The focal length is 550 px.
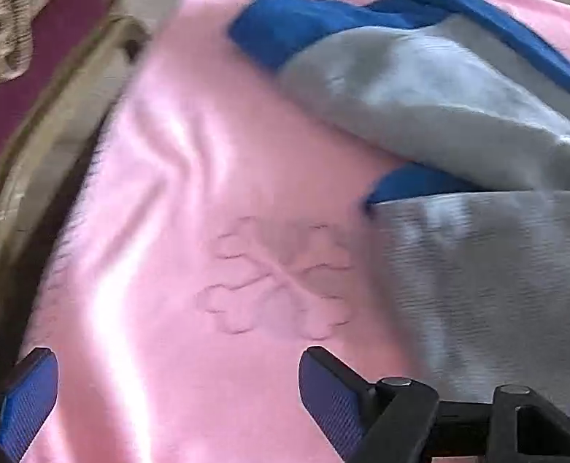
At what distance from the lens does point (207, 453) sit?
239 millimetres

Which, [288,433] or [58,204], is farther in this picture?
[58,204]

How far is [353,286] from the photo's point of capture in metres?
0.302

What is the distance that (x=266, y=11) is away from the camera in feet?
1.379

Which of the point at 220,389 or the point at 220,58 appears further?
the point at 220,58

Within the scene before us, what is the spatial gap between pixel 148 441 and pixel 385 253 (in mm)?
164

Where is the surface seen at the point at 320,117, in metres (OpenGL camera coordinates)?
(0.027, 0.081, -0.383)

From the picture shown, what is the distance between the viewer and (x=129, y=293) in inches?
11.16

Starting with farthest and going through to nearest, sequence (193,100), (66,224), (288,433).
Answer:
(193,100)
(66,224)
(288,433)

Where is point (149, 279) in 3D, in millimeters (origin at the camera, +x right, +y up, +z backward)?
(-74, -26, -292)

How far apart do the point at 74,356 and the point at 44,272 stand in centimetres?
6.1

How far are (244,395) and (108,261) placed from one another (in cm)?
10.8

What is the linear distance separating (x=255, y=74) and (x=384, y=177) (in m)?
0.137

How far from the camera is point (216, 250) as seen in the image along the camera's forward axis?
309mm

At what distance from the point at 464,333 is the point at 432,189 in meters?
0.099

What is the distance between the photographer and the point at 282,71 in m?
0.400

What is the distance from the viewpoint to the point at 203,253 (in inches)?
12.05

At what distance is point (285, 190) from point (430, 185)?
0.306 ft

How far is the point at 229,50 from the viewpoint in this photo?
1.401 ft

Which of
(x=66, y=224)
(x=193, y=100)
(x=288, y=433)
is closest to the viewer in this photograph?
(x=288, y=433)

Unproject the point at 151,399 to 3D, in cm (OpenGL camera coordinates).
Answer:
(-6.3, -8.2, -25.0)

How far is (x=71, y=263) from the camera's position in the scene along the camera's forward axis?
11.38 inches
